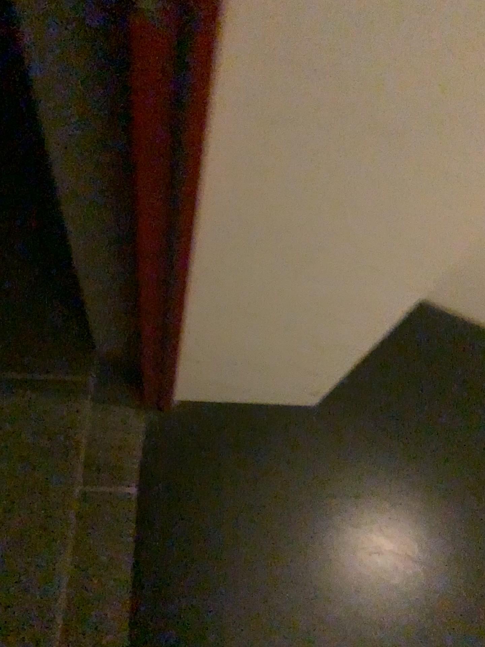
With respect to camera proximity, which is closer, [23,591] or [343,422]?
[23,591]

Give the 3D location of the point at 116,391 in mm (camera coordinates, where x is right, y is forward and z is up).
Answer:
(-262, 1115, -156)

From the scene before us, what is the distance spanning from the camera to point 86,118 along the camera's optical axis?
0.55 m

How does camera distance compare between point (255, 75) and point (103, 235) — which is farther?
point (103, 235)

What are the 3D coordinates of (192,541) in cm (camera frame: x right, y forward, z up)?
(-9, 102, -43)

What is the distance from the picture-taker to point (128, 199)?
0.61 meters

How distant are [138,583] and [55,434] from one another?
1.07 feet

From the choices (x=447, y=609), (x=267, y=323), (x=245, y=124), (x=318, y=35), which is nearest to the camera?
(x=318, y=35)

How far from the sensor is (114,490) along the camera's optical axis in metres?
1.03

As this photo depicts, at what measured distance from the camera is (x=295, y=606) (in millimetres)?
995

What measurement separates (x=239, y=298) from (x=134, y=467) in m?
0.53

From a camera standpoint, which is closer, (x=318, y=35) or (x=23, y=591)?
(x=318, y=35)

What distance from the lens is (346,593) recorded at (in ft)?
3.34

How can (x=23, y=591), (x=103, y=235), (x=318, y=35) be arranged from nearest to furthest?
(x=318, y=35) < (x=103, y=235) < (x=23, y=591)

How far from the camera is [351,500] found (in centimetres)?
110

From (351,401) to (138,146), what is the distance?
840 millimetres

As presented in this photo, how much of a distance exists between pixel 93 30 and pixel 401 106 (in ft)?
0.88

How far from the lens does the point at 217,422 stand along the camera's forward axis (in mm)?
1122

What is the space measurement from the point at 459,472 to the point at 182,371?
0.65 meters

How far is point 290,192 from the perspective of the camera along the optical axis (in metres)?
0.51

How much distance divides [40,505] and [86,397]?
8.7 inches

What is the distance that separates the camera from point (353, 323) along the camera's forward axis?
77 centimetres

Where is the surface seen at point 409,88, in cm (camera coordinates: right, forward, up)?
(13, 40, 17)
